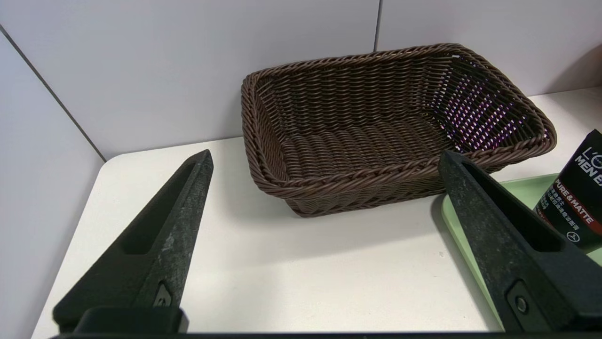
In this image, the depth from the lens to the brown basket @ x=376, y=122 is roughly 0.44 m.
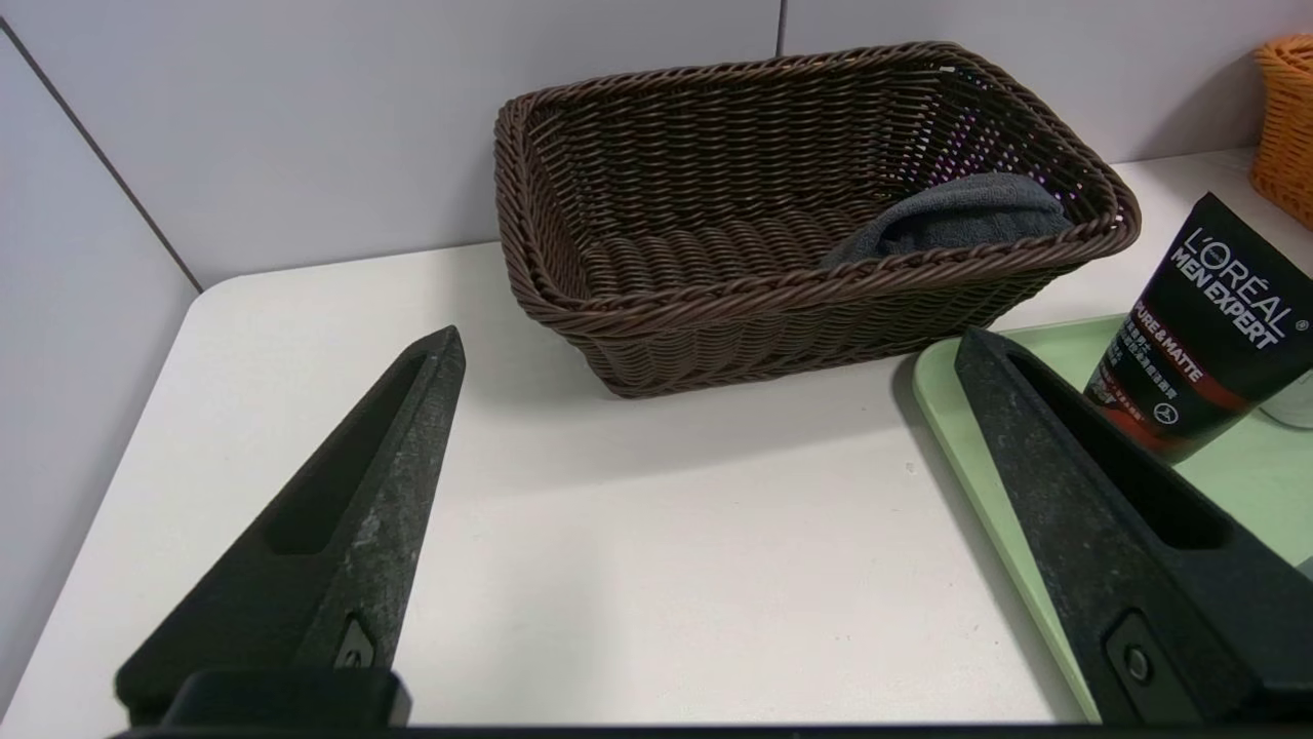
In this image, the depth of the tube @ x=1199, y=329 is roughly 0.26 m.
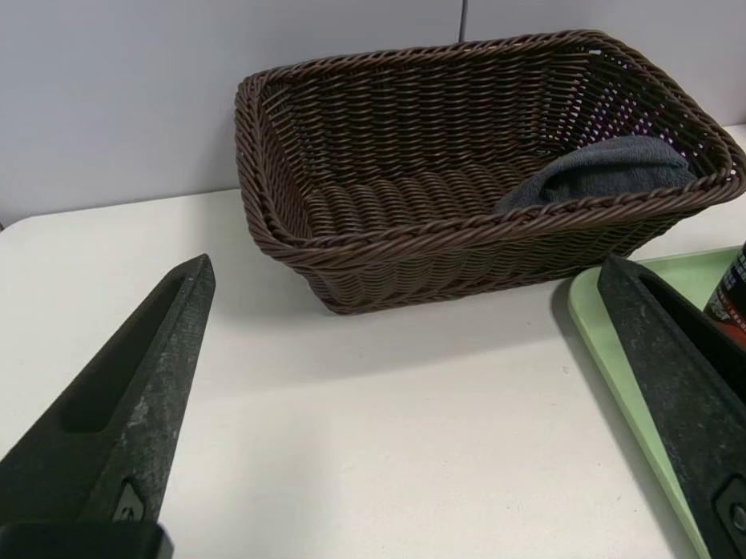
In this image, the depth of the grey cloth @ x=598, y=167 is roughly 0.32 m.
